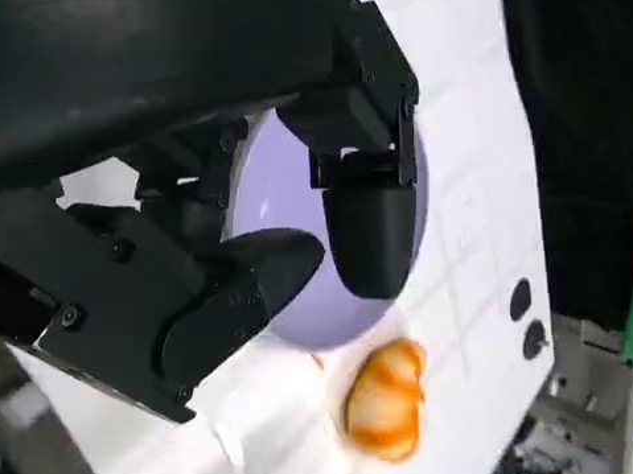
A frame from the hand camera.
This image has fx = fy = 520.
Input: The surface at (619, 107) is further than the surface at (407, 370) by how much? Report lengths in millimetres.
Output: That's about 298 mm.
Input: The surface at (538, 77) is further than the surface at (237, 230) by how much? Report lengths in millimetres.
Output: That's about 480 mm.
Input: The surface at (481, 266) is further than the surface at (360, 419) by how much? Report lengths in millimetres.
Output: That's about 140 mm.
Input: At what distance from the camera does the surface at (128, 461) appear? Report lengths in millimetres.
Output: The camera is 307 mm from the surface at (128, 461).
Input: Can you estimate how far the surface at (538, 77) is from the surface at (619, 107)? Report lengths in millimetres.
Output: Roughly 131 mm.
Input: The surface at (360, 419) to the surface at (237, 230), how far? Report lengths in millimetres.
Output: They're about 204 mm apart.
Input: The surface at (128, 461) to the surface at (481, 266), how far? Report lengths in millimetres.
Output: It's about 406 mm.
